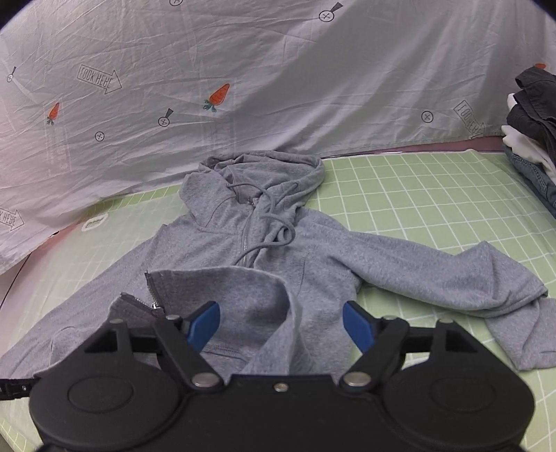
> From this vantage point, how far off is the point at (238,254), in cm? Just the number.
34.7
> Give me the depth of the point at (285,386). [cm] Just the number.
5.5
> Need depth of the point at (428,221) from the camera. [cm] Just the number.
34.4
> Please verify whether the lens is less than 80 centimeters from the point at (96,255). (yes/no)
yes
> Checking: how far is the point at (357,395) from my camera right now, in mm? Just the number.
50
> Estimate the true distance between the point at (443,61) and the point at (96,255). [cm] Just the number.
83.4
